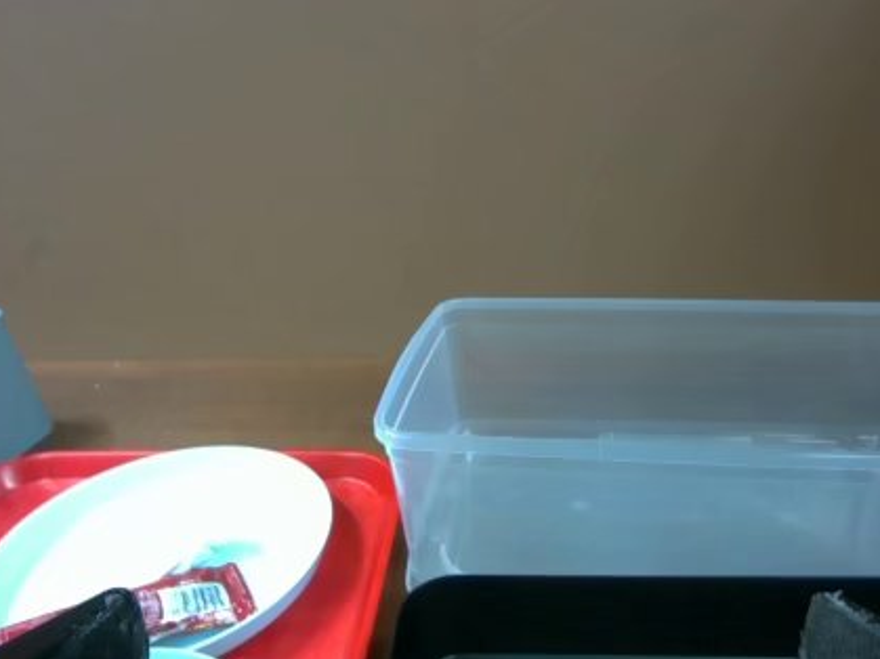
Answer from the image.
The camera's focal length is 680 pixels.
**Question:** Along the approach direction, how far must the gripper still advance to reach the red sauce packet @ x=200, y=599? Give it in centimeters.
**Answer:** Around 18.8 centimeters

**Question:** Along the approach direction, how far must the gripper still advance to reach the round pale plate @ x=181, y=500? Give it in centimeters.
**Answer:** Around 28.5 centimeters

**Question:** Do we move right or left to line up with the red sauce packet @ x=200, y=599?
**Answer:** Left

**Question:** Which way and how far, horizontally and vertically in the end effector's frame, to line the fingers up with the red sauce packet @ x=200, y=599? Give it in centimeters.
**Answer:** Left 13.6 centimeters, then down 17.1 centimeters

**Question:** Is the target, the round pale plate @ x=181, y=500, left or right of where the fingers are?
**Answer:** Left

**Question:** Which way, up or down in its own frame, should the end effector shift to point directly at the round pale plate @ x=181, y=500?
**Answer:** Down

